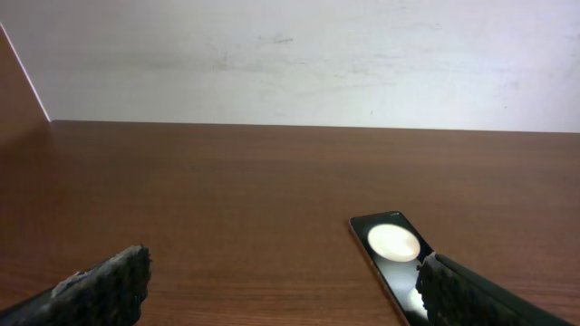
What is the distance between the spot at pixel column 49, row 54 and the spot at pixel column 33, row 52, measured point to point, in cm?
Best guess: 3.1 cm.
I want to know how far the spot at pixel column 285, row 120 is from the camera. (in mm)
Estimated at 618 mm.
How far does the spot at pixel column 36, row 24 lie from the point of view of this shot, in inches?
I'd say 21.5 in.
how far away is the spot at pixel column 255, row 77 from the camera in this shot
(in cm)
Depth: 57.7 cm.
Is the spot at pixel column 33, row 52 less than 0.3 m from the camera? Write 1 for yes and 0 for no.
0
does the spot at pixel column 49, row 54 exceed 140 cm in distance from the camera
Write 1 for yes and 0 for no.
0
